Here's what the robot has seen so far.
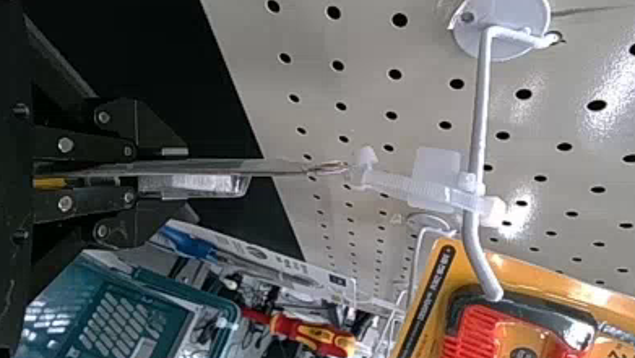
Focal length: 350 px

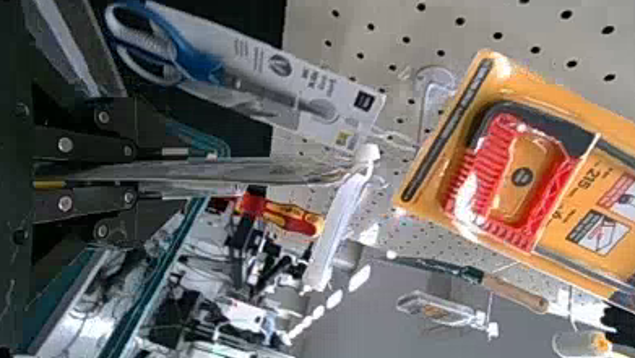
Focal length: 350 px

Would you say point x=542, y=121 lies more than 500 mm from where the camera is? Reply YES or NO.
NO
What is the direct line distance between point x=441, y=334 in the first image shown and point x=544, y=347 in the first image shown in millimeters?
58 mm
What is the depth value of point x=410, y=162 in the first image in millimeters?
246 mm
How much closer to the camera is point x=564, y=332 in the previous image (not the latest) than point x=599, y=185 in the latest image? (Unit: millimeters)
54 mm
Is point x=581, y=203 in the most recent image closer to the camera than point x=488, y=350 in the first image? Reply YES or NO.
NO
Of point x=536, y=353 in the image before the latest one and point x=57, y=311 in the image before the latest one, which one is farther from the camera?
point x=57, y=311 in the image before the latest one
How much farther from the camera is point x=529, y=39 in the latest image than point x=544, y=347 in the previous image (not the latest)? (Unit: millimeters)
46 mm
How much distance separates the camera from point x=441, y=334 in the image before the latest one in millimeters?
217 mm
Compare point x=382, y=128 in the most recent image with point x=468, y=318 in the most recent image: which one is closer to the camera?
point x=382, y=128 in the most recent image
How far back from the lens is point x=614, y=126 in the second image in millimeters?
214 mm
